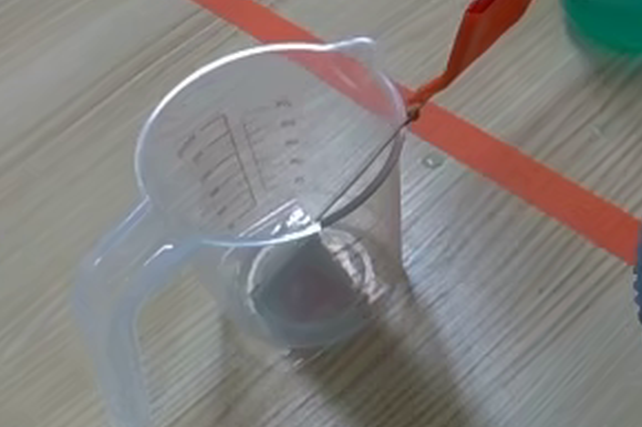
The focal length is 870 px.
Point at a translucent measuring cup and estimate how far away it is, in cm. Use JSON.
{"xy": [251, 153], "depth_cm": 34.5}
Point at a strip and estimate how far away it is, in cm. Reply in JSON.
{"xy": [496, 160], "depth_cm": 36.7}
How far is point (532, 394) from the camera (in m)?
0.296
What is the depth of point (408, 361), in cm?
31.6
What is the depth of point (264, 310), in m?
0.303
